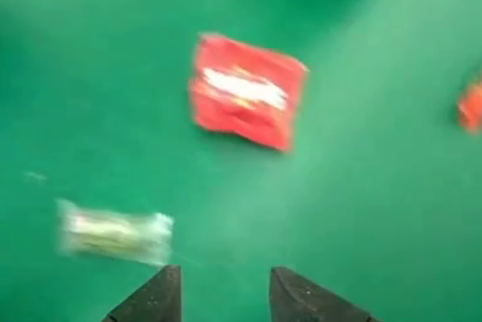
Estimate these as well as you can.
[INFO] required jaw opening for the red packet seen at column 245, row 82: 0.081 m.
